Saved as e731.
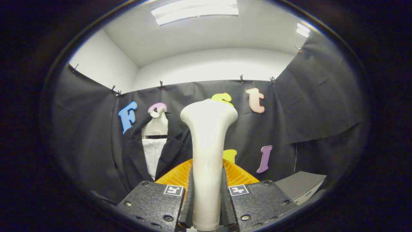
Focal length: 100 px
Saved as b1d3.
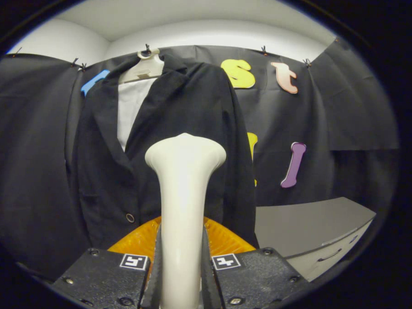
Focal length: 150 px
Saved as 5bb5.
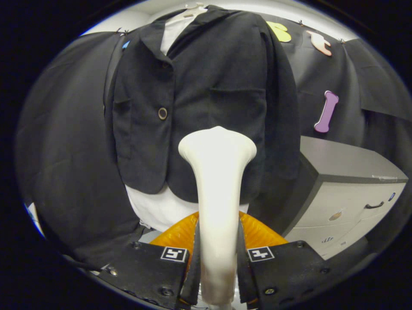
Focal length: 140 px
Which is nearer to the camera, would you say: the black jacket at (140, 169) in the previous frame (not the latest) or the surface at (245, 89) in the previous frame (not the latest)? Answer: the black jacket at (140, 169) in the previous frame (not the latest)
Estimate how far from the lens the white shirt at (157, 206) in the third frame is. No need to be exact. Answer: 293 millimeters
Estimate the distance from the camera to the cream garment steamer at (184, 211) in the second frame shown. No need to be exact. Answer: 112 millimeters
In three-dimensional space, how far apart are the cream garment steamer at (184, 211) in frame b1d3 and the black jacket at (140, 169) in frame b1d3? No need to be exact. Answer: 188 millimeters
